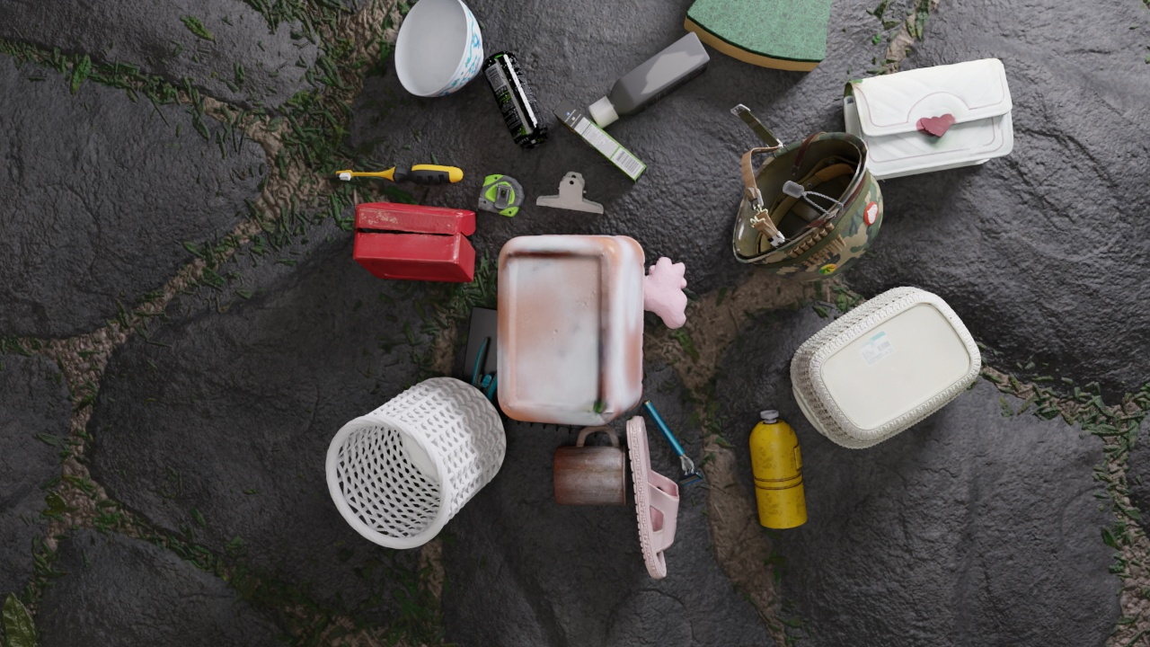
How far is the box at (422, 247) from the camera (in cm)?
118.8
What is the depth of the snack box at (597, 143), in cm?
117.3
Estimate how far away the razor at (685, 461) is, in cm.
124.6
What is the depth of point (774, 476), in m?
1.175
